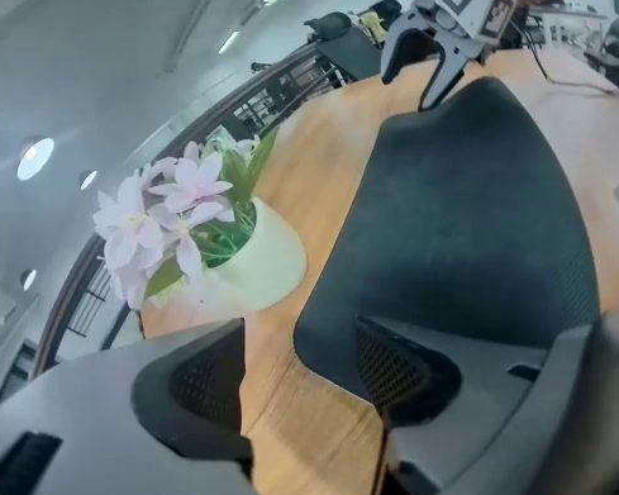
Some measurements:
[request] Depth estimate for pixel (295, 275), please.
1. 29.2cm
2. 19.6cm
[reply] 2
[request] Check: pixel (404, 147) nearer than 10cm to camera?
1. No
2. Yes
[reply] 1
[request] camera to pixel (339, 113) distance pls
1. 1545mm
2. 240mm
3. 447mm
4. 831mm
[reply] 3
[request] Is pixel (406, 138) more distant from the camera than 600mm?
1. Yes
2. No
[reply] 2
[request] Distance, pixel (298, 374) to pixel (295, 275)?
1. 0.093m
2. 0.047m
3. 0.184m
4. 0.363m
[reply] 1
